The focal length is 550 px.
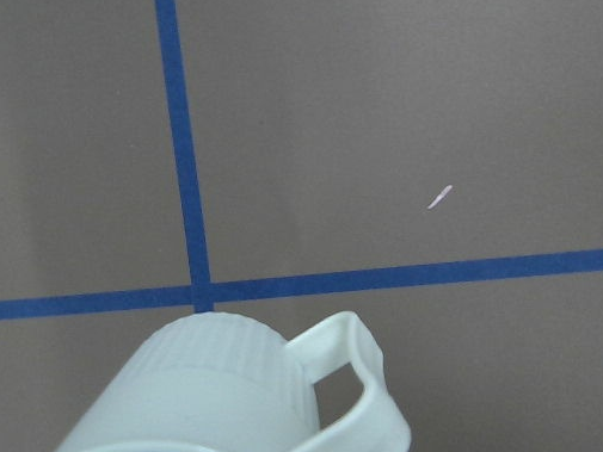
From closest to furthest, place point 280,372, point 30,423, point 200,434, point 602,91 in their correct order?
point 200,434
point 280,372
point 602,91
point 30,423

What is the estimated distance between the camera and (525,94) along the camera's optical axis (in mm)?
259

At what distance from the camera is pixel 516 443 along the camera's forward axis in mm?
267

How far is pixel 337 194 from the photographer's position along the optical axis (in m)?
0.27

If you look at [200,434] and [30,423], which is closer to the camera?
[200,434]

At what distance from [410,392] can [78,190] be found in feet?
0.63

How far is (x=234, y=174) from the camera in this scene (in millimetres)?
269

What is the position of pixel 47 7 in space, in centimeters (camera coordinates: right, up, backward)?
(-12.6, 10.8, -26.9)

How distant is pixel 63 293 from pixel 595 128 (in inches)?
10.54

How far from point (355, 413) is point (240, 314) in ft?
0.48

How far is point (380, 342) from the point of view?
0.27 m

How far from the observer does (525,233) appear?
26.2 cm

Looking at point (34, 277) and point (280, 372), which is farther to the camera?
point (34, 277)

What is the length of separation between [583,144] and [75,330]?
0.26m

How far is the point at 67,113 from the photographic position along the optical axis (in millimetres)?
271

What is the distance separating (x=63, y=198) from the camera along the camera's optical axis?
0.27m

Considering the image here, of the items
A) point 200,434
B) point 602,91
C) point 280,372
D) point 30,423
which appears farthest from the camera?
point 30,423

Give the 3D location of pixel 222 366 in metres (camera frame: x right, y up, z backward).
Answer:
(-0.022, -0.039, -0.151)

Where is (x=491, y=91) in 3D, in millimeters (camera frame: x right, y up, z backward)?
(88, 62, -260)

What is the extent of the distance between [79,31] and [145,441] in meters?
0.22

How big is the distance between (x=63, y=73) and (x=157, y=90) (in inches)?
1.90

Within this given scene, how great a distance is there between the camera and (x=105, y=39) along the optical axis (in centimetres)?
26.8
